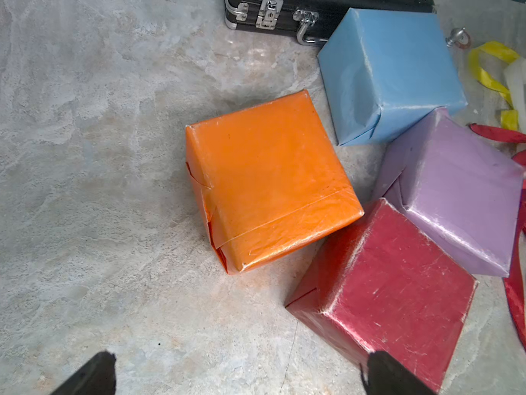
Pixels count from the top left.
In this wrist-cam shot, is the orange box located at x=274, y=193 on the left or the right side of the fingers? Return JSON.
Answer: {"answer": "right"}
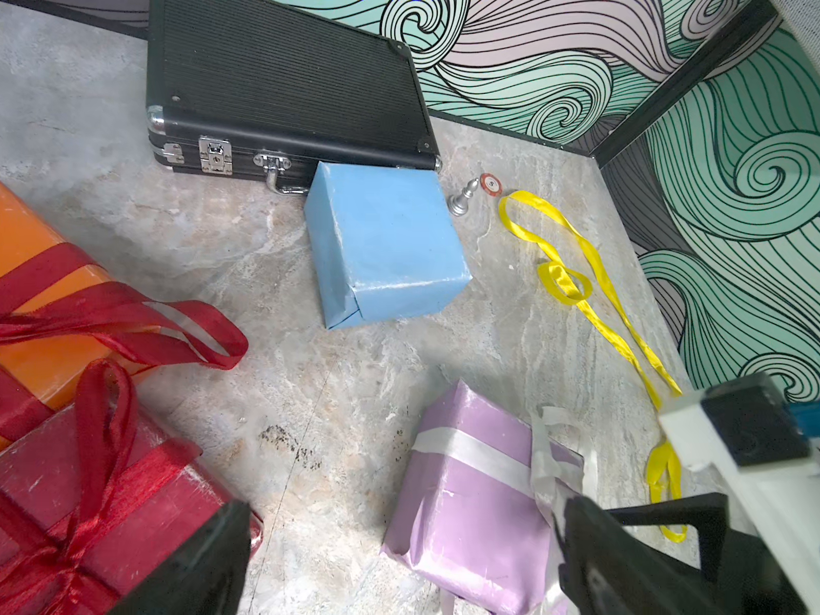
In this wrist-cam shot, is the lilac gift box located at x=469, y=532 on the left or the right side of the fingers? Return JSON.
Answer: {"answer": "right"}
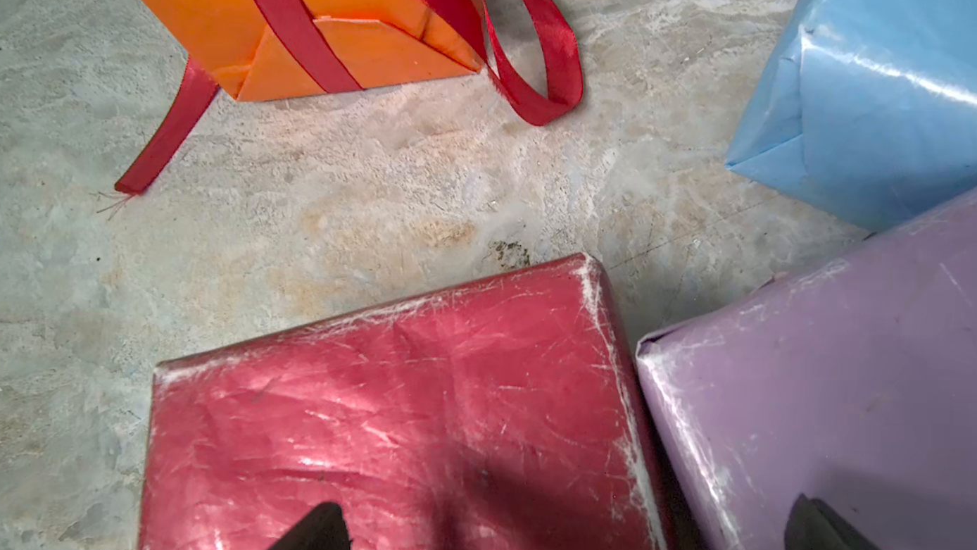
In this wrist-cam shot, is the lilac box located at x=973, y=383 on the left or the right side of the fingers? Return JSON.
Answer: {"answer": "right"}
